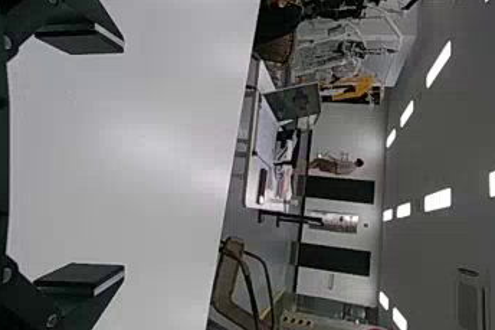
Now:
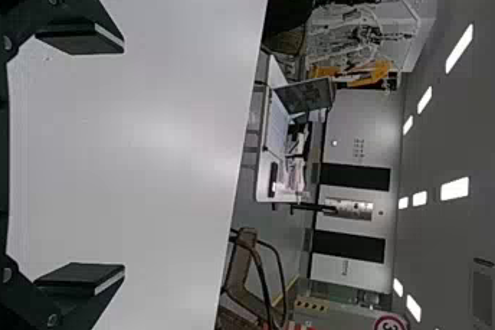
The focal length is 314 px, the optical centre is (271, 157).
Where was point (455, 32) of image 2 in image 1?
[434, 48]
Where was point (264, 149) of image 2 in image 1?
[253, 154]
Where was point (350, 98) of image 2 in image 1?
[335, 111]
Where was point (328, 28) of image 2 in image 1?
[314, 42]
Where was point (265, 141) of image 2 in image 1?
[254, 147]
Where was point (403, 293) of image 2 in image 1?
[389, 306]
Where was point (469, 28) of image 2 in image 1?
[448, 44]
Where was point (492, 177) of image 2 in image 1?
[474, 188]
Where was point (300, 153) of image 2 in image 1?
[288, 160]
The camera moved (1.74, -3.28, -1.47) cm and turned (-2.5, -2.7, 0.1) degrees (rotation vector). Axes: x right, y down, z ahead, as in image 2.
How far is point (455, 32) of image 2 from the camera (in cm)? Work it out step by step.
In image 1: (434, 48)
Lens distortion: small
Corrected for the turn = (434, 48) rotated by (2.5, 2.7, -0.1) degrees = (456, 29)
Shift in y = 29 - 32 = -3 px, too small to triangulate
Depth by eye ~ 570.9 cm
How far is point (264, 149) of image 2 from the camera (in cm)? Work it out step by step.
In image 1: (253, 154)
Lens distortion: small
Corrected for the turn = (253, 154) rotated by (2.5, 2.7, -0.1) degrees = (268, 140)
Shift in y = 140 - 149 = -9 px, too small to triangulate
Depth by eye ~ 122.6 cm
